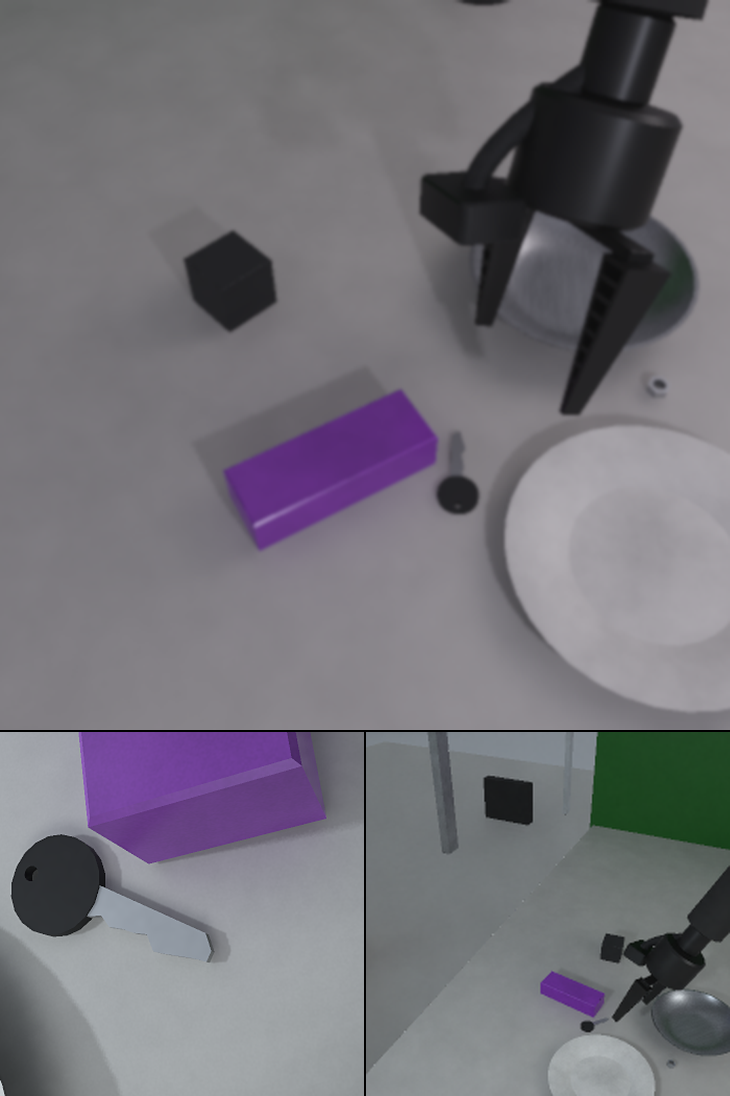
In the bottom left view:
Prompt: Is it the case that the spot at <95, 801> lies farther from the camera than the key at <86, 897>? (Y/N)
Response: N.

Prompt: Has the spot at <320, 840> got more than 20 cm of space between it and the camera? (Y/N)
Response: N.

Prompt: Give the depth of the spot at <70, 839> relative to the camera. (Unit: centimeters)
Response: Approx. 15.2 cm.

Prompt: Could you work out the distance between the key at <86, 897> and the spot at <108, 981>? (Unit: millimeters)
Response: Approx. 21 mm.

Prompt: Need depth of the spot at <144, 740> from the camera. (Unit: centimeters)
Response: Approx. 11.6 cm.

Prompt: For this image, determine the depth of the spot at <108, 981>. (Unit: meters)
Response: Approx. 0.145 m.

